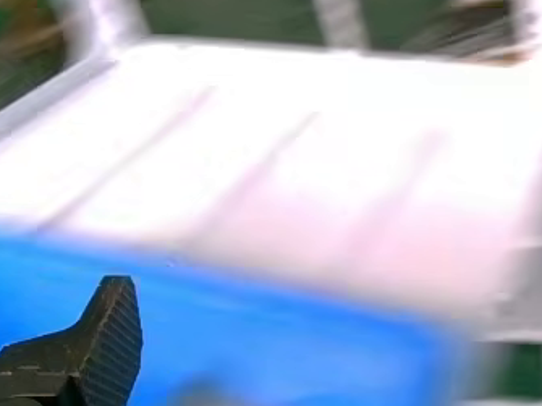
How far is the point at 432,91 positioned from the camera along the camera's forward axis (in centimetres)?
61.7

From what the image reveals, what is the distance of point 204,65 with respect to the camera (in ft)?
2.396

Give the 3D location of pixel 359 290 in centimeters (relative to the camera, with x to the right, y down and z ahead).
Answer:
(5.5, 5.4, 43.1)

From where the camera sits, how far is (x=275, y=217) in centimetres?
52.3

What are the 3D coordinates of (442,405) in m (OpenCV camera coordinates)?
(0.068, 0.081, 0.272)

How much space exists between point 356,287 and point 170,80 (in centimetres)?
36.5

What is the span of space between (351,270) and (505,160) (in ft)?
0.513

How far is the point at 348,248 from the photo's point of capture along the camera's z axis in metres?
0.473

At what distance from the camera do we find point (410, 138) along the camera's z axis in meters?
0.572

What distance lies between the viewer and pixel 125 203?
22.16 inches

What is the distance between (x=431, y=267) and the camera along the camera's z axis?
0.429m

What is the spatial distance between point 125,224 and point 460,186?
0.827 ft

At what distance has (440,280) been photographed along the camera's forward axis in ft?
1.364

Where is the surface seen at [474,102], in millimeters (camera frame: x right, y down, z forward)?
(173, -84, 593)

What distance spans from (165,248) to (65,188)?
123mm

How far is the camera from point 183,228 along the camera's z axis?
531mm
